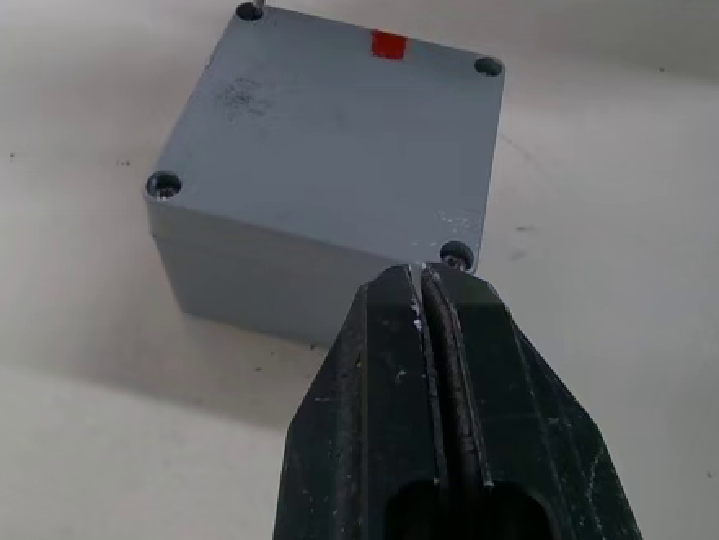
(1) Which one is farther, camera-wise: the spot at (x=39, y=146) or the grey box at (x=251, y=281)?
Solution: Looks like the spot at (x=39, y=146).
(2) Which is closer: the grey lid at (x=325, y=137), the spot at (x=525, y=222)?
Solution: That's the grey lid at (x=325, y=137).
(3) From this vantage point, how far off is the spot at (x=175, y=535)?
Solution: The camera is 15.3 centimetres from the spot at (x=175, y=535).
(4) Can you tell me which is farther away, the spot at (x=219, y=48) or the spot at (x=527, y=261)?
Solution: The spot at (x=527, y=261) is further away.
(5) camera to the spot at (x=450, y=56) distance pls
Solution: 16.7 centimetres, roughly.
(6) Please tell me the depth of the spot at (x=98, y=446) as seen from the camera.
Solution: Close to 16.1 centimetres.
